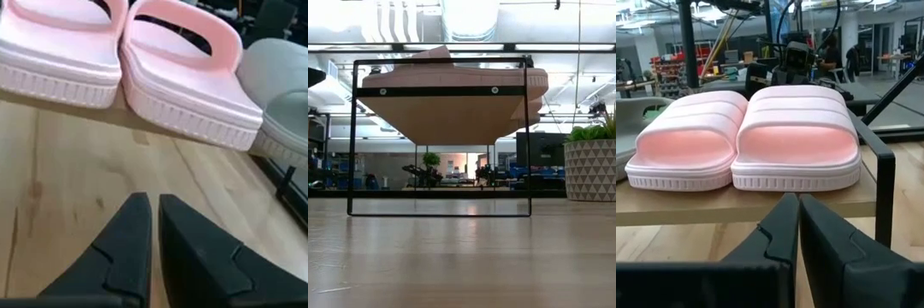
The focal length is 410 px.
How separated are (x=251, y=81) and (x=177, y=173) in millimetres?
268

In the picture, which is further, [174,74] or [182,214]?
[174,74]

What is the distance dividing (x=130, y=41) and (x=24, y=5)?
3.34 inches

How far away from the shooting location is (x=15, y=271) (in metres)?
0.308

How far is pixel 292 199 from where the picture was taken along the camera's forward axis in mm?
569

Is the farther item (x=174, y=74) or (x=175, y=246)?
(x=174, y=74)

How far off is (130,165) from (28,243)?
0.215 meters

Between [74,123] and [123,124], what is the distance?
0.363 m

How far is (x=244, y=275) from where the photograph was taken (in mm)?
65

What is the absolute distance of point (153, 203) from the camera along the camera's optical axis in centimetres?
46.0

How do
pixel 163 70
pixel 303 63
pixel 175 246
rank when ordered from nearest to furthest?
pixel 175 246 < pixel 163 70 < pixel 303 63

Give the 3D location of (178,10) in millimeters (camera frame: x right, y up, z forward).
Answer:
(19, 112, 318)

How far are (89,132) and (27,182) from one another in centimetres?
18.0

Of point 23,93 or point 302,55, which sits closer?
point 23,93

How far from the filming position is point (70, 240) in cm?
36.0

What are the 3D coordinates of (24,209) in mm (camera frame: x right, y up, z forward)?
(-122, -52, 376)

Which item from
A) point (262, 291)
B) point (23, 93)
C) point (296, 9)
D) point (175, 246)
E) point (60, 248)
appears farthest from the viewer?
point (296, 9)

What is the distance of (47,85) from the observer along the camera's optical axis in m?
0.200

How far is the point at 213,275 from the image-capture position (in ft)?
0.215

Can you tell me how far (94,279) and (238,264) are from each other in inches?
0.93

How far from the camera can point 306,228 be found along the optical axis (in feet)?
1.740

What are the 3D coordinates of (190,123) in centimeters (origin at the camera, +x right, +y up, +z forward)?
(1.9, 1.7, 22.1)

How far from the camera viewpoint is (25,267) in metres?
0.315
